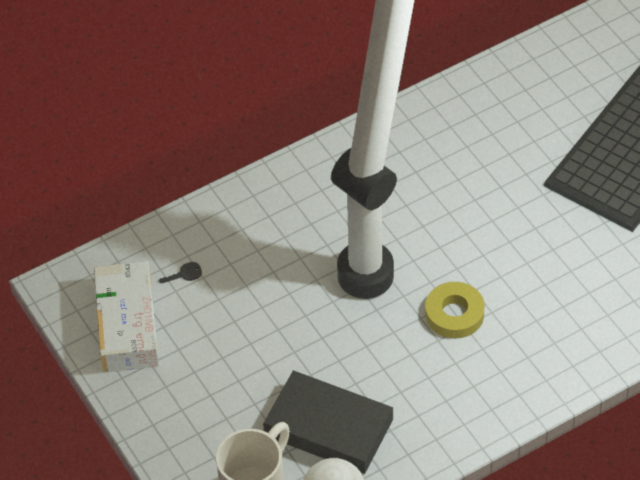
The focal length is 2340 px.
Of the mug at 252,454 and the spot at pixel 67,402, the camera is closer to the mug at 252,454.
Measured from the camera, the box at 330,420 is 2.73 meters away.
The depth of the spot at pixel 182,265 is 2.91 meters.
The spot at pixel 275,427 sits 2.68 meters from the camera.
The spot at pixel 18,380 lies at roughly 3.74 meters from the camera.
